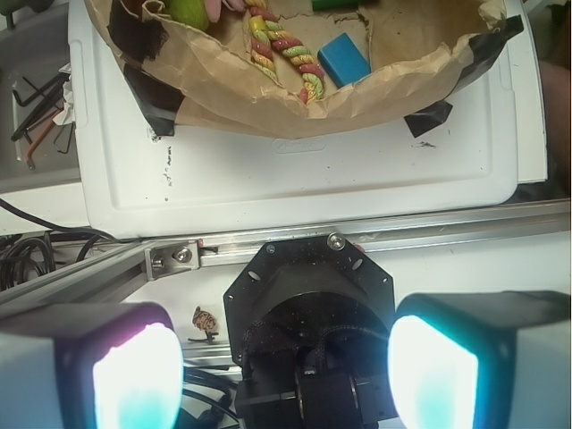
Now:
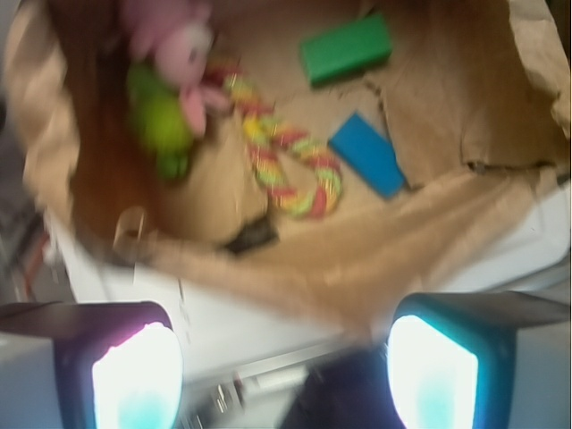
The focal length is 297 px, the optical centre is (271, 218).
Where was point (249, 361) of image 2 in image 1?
[215, 231]
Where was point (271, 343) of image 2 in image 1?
[236, 218]
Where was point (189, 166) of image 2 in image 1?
hidden
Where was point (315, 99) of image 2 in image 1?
[315, 20]
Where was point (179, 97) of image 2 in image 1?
out of view
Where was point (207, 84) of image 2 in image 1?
out of view
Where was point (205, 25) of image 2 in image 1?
out of view
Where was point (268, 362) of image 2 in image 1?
[231, 234]
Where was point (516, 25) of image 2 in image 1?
out of view
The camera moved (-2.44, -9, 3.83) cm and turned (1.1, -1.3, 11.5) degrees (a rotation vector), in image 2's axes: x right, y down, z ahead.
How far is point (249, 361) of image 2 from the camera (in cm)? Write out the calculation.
Match in image 1: (215, 231)
Lens distortion: small
With the camera's turn undone = (215, 231) rotated by (-1.1, 1.3, -11.5) degrees = (226, 247)
Shift in y = 247 − 361 = -114 px
Pixels from centre = 247 − 218 = 29 px
Depth = (focal length × move down − pixels from centre × move ahead) ÷ shift = (297 × (-9) − 29 × 3.83) ÷ (-114) = (-2673 − 111.07) ÷ (-114) = -2784.07 ÷ (-114) = 24.4 cm
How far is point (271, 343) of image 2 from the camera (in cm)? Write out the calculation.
Match in image 1: (236, 218)
Lens distortion: small
With the camera's turn undone = (236, 218) rotated by (-1.1, 1.3, -11.5) degrees = (244, 230)
Shift in y = 230 − 343 = -113 px
Pixels from centre = 230 − 218 = 12 px
Depth = (focal length × move down − pixels from centre × move ahead) ÷ shift = (297 × (-9) − 12 × 3.83) ÷ (-113) = (-2673 − 45.96) ÷ (-113) = -2718.96 ÷ (-113) = 24.1 cm
